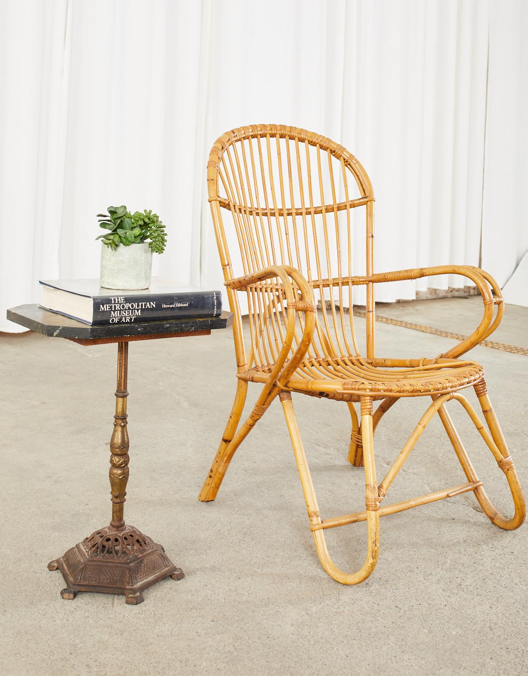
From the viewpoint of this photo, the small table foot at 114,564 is 1.92 m away.
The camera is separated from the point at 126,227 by 1.89 m.
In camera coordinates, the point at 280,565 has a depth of 2.01 m.
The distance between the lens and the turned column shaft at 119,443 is 1.93 m.
